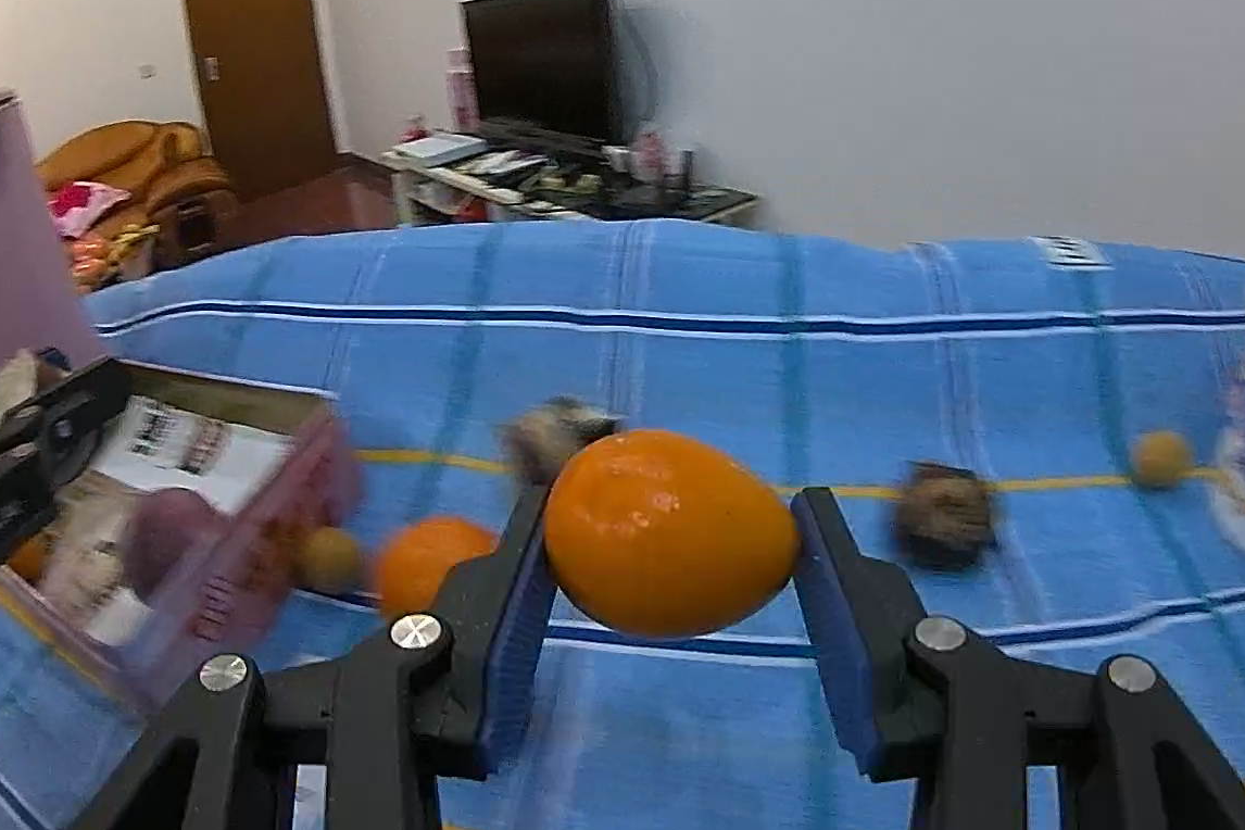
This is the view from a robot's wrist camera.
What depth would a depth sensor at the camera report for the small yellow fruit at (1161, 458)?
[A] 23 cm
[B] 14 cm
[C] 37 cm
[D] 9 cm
A
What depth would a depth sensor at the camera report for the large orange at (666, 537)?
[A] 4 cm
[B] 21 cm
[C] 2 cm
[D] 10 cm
D
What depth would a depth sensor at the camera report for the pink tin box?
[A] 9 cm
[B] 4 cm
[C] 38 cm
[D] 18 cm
D
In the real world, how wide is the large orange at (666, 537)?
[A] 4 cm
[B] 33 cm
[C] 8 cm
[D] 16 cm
A
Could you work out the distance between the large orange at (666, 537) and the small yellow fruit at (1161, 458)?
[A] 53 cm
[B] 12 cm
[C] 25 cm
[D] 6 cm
C
